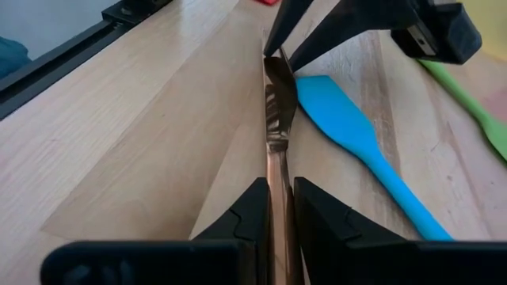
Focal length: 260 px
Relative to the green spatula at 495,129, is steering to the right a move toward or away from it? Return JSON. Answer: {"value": "toward"}
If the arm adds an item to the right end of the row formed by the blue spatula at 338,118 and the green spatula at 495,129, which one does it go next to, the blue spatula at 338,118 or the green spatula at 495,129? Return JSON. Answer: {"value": "the green spatula"}
